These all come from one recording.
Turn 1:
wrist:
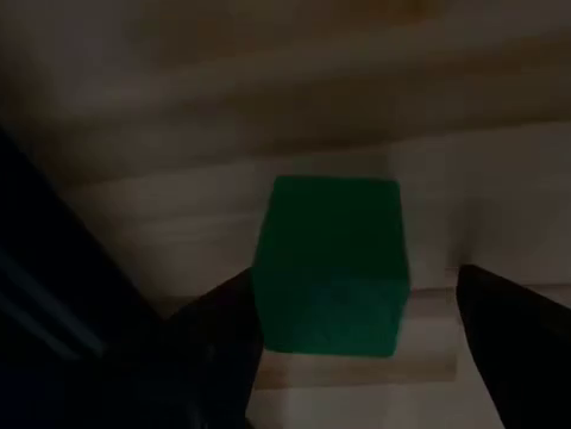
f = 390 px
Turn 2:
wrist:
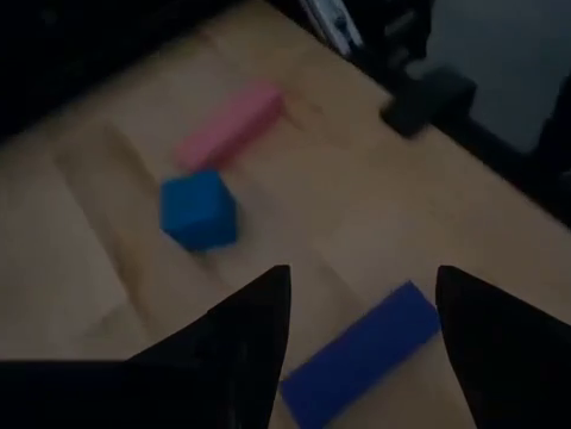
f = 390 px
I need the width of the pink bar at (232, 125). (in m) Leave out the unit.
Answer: 0.027
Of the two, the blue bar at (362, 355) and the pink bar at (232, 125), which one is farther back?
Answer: pink bar
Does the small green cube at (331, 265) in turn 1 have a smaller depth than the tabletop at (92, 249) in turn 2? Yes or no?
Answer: Yes
